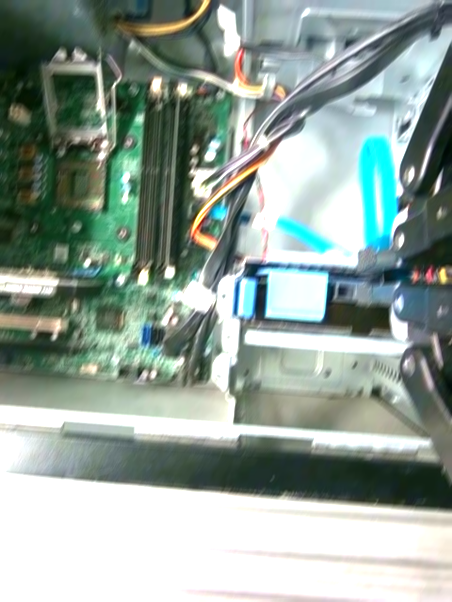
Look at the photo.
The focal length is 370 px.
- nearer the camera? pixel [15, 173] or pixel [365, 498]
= pixel [365, 498]
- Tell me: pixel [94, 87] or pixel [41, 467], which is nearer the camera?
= pixel [41, 467]
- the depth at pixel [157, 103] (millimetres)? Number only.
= 295
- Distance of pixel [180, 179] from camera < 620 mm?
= yep
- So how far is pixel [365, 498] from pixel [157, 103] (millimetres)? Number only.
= 301
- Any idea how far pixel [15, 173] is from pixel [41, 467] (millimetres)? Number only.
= 254
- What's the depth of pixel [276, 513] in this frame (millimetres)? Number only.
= 332
